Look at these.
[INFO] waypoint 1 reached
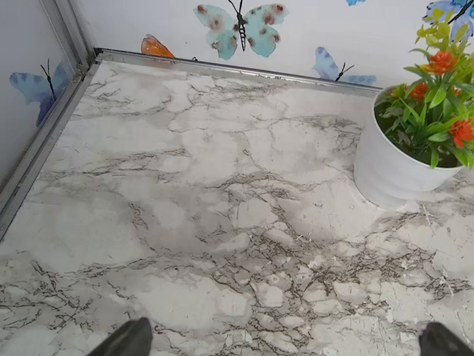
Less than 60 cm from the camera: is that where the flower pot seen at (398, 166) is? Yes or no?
Yes
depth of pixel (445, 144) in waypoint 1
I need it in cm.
25.5 cm
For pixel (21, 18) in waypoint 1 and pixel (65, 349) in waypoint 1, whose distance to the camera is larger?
Pixel (21, 18) in waypoint 1
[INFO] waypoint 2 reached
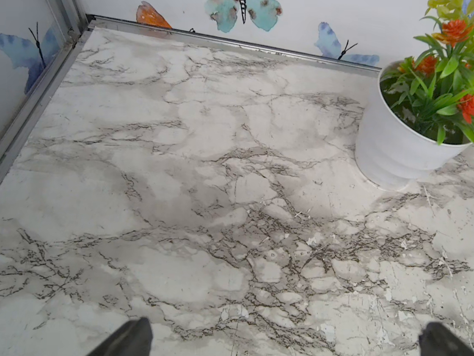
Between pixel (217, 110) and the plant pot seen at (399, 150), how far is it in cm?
24.9 cm
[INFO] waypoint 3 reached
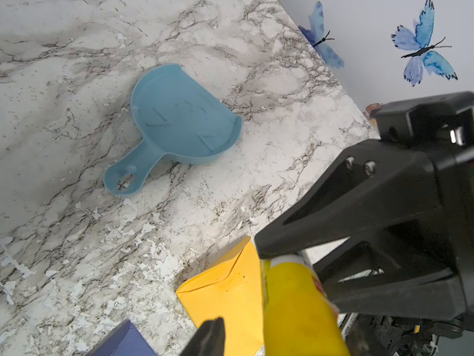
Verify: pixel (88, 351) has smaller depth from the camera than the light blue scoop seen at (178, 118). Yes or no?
Yes
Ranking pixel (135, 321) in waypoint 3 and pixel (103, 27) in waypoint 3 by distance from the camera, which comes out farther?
Pixel (103, 27) in waypoint 3
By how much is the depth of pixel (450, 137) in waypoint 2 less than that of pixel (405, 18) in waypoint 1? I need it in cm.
15.8 cm
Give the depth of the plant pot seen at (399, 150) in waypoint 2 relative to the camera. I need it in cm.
29.0 cm
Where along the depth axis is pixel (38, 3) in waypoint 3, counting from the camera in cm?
40.5 cm
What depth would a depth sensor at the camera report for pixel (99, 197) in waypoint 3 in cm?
34.9 cm
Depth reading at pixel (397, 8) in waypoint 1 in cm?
41.4 cm
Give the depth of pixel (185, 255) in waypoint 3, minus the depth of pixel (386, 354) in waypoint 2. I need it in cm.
9.1 cm
